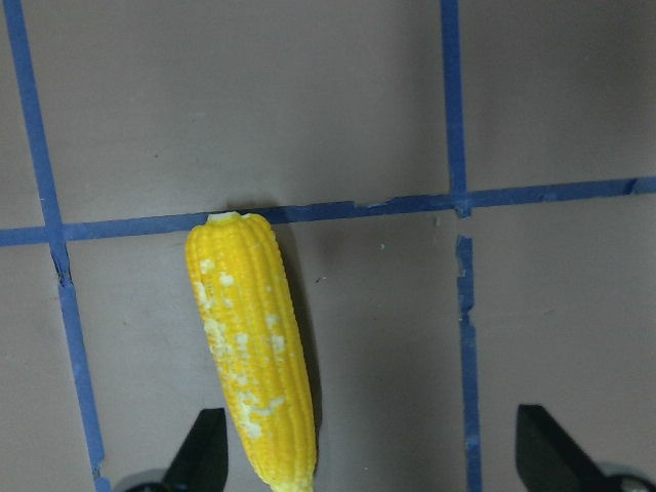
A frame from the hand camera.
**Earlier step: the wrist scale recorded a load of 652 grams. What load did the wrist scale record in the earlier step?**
652 grams

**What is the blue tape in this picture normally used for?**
It is normally used for marking or masking off areas on a surface.

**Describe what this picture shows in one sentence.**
A yellow ear of corn lies on a grey surface marked with a grid of blue tape, with dark gripper fingers at the bottom edge.

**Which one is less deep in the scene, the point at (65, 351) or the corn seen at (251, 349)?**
the corn seen at (251, 349)

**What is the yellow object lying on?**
It is lying on a grey surface marked with blue tape lines.

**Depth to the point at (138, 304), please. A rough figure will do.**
29 centimeters

